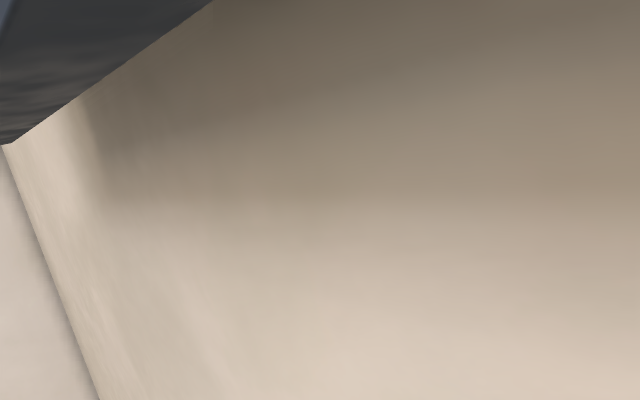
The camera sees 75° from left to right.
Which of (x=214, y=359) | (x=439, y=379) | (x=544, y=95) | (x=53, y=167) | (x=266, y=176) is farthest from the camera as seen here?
(x=53, y=167)

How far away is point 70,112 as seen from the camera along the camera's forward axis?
60.6cm

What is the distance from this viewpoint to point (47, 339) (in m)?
1.208

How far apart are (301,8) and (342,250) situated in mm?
150

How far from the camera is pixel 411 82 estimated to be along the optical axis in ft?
0.668

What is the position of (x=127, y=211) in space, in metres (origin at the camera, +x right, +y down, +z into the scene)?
(-0.259, 0.015, 0.563)

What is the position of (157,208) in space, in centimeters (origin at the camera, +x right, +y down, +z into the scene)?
(-18.8, 1.0, 48.4)

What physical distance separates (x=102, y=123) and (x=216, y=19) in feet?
1.004

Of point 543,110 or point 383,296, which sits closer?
point 543,110

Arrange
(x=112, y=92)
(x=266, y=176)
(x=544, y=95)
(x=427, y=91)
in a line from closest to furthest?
(x=544, y=95) < (x=427, y=91) < (x=266, y=176) < (x=112, y=92)

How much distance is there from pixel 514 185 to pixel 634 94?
55mm

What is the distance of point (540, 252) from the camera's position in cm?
18.5

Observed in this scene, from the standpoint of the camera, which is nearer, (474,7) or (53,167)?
(474,7)

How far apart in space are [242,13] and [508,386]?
0.272 metres

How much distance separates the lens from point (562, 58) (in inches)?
6.16

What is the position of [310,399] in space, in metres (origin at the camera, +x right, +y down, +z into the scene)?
(-0.008, 0.177, 0.370)

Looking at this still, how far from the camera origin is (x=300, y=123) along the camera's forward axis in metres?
0.269

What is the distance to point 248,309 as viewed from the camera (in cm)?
40.0

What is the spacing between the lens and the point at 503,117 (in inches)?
7.01

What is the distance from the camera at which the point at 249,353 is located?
429 millimetres

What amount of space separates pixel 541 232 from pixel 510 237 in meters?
0.014

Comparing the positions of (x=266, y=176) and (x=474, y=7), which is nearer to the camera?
(x=474, y=7)

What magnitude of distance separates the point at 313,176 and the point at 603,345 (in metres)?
0.177
